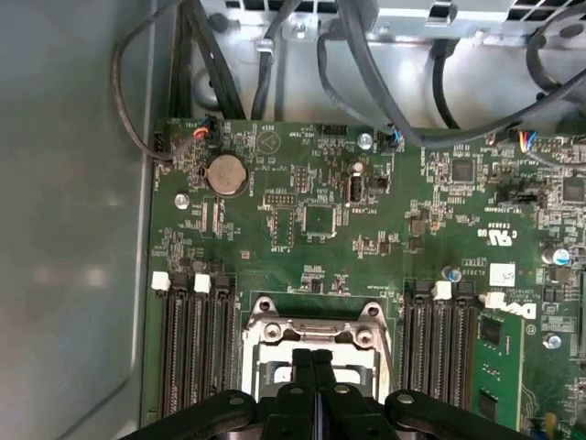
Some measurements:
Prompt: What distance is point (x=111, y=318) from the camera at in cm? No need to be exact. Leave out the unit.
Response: 16

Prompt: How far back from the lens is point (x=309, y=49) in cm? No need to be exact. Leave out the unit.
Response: 21

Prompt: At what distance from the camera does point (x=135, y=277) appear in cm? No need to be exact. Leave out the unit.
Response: 18

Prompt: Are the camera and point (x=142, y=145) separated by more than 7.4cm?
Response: Yes.

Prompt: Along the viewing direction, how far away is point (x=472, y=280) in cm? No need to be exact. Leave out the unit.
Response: 19

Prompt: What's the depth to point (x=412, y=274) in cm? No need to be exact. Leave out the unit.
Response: 19

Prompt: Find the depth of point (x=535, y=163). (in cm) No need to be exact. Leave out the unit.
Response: 19

